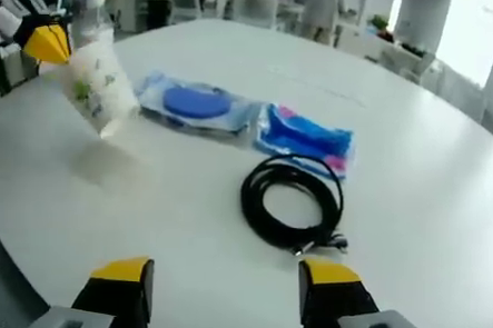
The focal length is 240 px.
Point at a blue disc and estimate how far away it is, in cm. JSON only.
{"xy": [188, 102], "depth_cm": 35.0}
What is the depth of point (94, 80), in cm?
19.5
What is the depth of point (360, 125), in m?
0.385
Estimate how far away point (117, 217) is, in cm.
20.2
